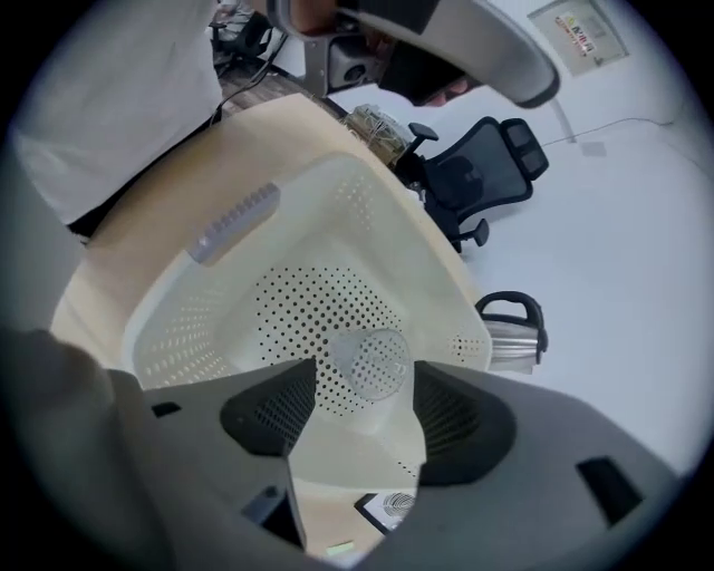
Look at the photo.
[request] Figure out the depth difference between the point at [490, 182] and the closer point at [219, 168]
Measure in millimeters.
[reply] 516
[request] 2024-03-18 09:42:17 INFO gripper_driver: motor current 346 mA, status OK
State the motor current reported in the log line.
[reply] 346 mA
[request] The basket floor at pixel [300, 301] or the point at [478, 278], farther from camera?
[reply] point at [478, 278]
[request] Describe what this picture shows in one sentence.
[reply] A fisheye view past gripper jaws shows a pale plastic basket with a clear cup in it on a light wooden table, with an office chair and a kettle nearby.
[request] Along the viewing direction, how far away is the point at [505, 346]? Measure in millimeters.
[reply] 308
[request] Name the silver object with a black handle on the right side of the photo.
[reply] A kettle
